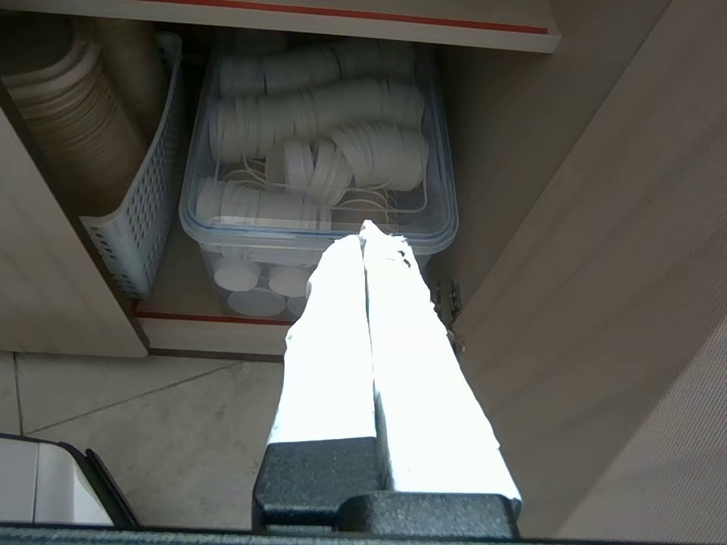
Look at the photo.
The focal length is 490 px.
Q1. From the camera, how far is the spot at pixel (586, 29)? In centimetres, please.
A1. Approximately 34.7 cm

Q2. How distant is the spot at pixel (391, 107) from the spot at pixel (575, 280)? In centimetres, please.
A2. Approximately 39.1 cm

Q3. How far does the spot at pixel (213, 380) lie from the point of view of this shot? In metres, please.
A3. Approximately 0.722 m

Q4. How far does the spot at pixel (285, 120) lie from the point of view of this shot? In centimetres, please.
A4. Approximately 62.1 cm

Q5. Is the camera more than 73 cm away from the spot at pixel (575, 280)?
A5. Nope

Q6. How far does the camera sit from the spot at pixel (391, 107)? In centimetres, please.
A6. Approximately 65.3 cm

